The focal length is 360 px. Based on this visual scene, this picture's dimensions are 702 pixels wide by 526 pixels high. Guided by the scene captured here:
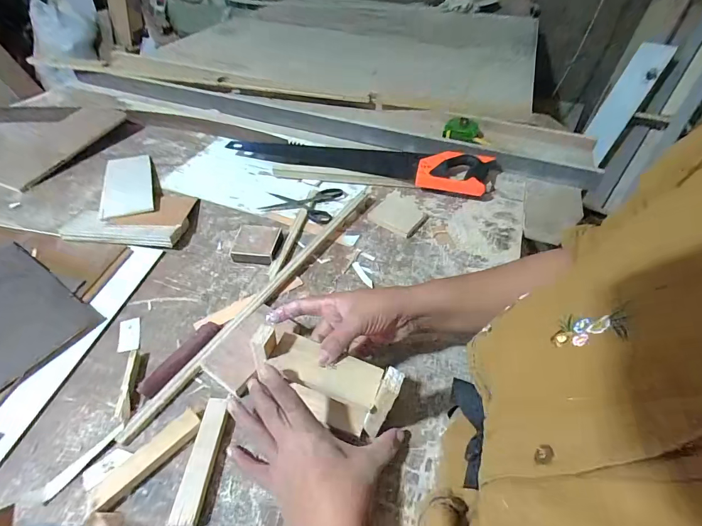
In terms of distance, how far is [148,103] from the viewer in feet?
3.012

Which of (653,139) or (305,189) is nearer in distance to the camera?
(305,189)

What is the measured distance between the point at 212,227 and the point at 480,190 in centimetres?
46.5

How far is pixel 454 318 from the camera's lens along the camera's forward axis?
36.6 cm

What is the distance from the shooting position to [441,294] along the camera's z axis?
14.53 inches

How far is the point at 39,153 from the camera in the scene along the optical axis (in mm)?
703

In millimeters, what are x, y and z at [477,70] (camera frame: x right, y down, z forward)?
(427, -649, 1200)

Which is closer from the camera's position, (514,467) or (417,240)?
(514,467)

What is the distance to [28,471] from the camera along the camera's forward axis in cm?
34.0

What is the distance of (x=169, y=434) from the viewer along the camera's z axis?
35.5 centimetres

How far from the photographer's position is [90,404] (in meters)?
0.385

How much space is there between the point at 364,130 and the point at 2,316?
0.671 metres

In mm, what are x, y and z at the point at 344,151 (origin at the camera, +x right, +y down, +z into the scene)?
(-14, -232, 739)

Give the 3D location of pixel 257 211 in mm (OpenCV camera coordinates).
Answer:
(-164, -90, 625)

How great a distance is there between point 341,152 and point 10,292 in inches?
22.50

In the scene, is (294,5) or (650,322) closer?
(650,322)

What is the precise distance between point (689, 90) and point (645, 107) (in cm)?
13.5

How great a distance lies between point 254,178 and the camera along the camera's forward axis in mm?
703

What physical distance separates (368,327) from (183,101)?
2.802 ft

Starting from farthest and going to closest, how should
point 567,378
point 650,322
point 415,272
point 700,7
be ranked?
point 700,7 > point 415,272 > point 567,378 > point 650,322

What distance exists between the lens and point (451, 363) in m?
0.431

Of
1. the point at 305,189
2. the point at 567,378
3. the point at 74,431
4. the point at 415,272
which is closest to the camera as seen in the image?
the point at 567,378

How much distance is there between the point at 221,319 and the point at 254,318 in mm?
52
